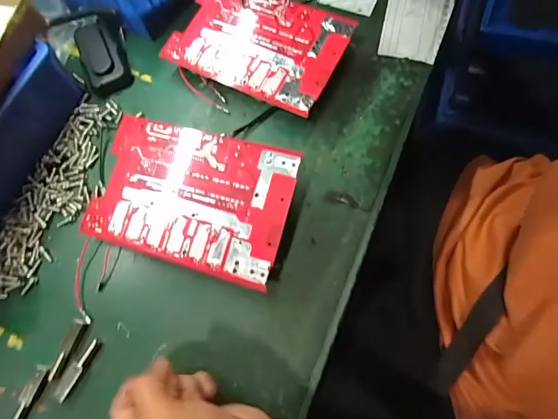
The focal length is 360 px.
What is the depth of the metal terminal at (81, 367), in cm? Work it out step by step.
Opposite edges: (98, 338), (56, 400)
Physical size: about 6.7 cm
Apparent size = sqrt((98 - 56)^2 + (400 - 338)^2) = 75 px
Depth = focal length * physical size / apparent size = 360 * 6.7 / 75 = 32.2 cm
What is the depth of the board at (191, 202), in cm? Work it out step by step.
Opposite edges: (111, 150), (290, 207)
Physical size: about 18.6 cm
Apparent size = sqrt((290 - 111)^2 + (207 - 150)^2) = 188 px
Depth = focal length * physical size / apparent size = 360 * 18.6 / 188 = 35.6 cm
